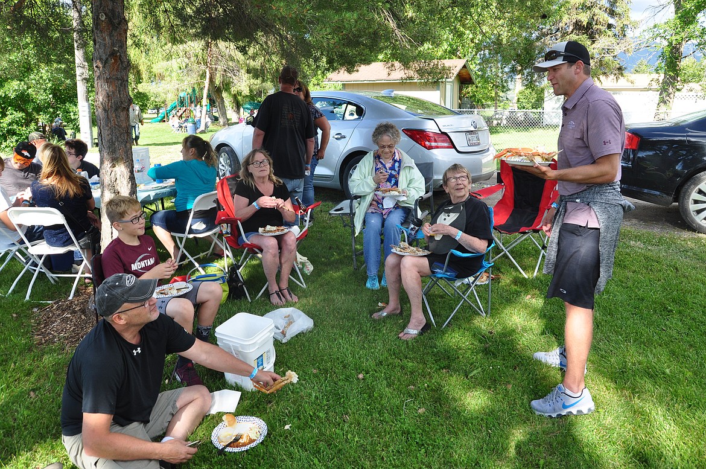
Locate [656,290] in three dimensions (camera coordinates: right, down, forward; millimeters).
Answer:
(2606, 482, 4078)

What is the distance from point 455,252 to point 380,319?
0.87 m

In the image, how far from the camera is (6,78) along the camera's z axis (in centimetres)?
1327

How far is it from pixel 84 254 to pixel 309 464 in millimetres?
2985

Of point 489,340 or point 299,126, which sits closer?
point 489,340

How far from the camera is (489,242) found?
352 cm

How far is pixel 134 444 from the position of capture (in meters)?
2.01

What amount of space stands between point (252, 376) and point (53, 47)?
4881mm

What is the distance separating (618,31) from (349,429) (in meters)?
30.5

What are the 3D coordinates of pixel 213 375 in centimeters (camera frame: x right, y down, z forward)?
(-90, 91, 306)

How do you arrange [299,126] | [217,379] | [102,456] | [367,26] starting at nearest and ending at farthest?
1. [102,456]
2. [217,379]
3. [367,26]
4. [299,126]

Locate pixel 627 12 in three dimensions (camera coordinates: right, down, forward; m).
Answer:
(14.63, -11.85, 25.31)

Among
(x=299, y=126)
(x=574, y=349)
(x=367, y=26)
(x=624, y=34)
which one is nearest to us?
(x=574, y=349)

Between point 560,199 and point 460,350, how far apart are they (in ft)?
4.14

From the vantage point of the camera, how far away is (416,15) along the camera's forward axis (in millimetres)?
4438

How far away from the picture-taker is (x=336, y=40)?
138 inches

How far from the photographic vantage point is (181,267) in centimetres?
505

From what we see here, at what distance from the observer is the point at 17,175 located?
17.5ft

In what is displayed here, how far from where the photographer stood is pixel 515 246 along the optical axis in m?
5.10

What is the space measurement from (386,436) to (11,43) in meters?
5.57

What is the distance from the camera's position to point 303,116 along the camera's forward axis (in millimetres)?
5113

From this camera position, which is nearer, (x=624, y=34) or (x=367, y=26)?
(x=367, y=26)

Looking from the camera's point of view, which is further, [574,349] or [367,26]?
[367,26]
